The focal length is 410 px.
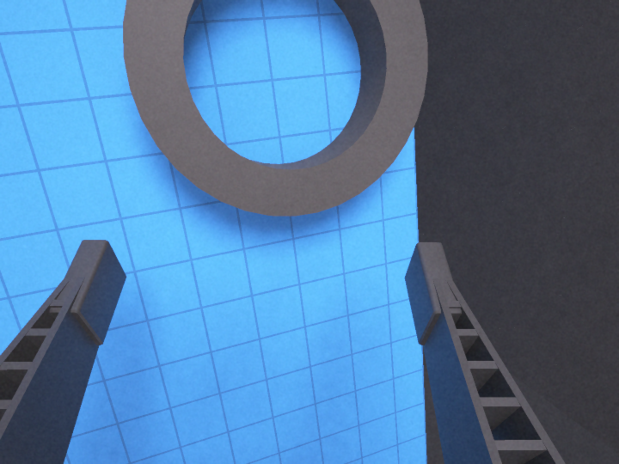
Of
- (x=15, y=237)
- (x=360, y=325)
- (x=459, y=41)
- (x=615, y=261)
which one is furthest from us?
(x=459, y=41)

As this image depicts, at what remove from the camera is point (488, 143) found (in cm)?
47.3

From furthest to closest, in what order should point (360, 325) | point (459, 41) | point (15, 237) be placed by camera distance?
point (459, 41)
point (360, 325)
point (15, 237)

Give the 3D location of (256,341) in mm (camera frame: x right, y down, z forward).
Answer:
(-26, 53, 198)

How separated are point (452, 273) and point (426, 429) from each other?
0.85 meters

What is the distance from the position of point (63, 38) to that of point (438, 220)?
540mm

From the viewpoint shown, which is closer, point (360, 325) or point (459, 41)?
point (360, 325)

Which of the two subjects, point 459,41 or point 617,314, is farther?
point 459,41

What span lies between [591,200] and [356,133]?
0.31 metres

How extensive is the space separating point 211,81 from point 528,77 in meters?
0.36

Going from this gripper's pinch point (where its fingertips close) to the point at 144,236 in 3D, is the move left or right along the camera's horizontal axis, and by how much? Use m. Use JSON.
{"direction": "left", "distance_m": 0.054}

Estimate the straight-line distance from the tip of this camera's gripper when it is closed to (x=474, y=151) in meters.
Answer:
0.44

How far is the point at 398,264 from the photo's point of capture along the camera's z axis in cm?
21.2

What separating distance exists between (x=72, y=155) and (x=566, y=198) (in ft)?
1.35

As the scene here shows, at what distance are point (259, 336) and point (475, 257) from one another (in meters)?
0.42

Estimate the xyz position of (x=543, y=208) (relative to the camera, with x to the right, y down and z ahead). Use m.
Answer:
(0.241, -0.024, 0.417)

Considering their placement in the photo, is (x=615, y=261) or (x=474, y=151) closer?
(x=615, y=261)

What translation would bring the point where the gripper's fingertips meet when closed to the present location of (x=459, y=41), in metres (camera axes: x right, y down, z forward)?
(0.194, -0.238, 0.353)

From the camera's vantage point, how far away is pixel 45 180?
6.05 inches

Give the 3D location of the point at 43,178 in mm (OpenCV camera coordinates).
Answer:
(-100, -20, 153)

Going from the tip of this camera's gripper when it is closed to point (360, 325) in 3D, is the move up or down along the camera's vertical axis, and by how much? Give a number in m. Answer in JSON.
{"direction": "down", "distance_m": 0.040}

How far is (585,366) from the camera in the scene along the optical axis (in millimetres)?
406

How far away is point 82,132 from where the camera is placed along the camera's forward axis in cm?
15.4

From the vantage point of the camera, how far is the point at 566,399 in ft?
1.44

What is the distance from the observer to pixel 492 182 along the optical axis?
481 millimetres

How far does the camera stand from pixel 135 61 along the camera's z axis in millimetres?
132

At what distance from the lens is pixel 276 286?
0.635 ft
